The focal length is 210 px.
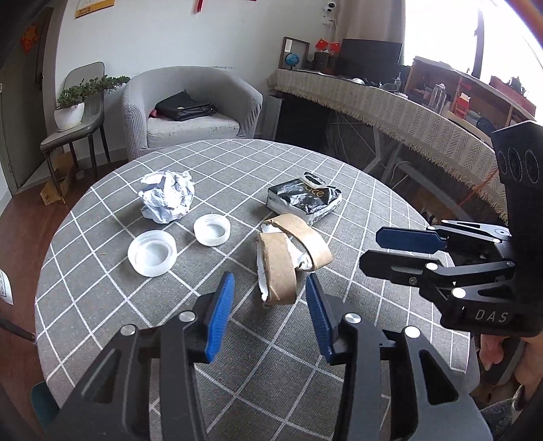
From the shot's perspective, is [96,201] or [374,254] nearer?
[374,254]

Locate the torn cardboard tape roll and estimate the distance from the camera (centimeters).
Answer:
(277, 267), 12.2 centimeters

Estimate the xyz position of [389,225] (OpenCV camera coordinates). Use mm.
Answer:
(151, 1, 234)

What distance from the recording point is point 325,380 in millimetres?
99

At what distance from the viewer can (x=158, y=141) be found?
798 mm

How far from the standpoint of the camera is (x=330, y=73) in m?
1.300

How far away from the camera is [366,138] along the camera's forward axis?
1261 millimetres

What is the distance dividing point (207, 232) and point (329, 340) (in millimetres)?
137

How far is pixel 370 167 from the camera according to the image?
1.094m

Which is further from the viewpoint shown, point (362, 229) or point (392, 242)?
point (362, 229)

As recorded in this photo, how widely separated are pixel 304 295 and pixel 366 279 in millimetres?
62

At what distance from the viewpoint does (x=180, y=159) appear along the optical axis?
27.1 centimetres

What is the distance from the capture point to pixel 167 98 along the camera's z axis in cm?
103.4

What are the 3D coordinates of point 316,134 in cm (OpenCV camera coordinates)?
(37.9, -73.9, 156.9)

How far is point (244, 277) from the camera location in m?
0.150

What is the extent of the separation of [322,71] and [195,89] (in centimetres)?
98.0

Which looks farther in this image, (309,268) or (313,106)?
(313,106)

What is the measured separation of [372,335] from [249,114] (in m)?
1.096

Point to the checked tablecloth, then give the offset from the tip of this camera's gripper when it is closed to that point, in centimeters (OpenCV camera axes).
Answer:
(101, 305), offset (-12.0, 2.3, -2.6)
